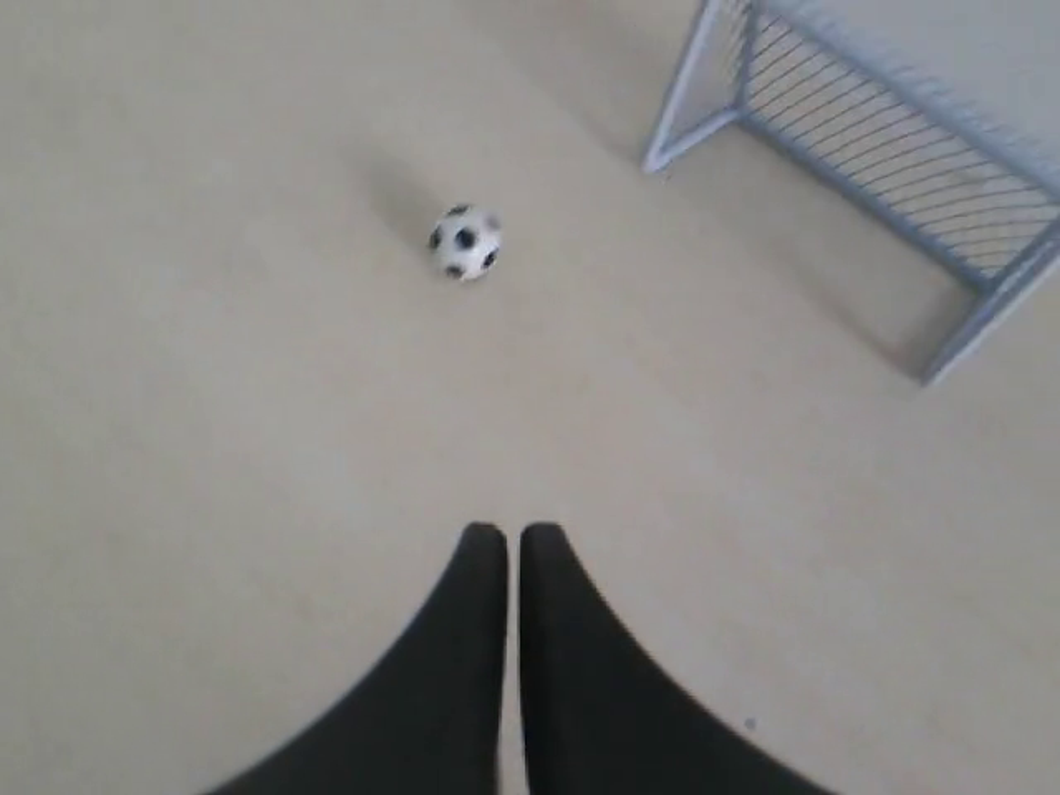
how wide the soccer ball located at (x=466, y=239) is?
34 millimetres

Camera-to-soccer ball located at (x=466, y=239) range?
423 millimetres

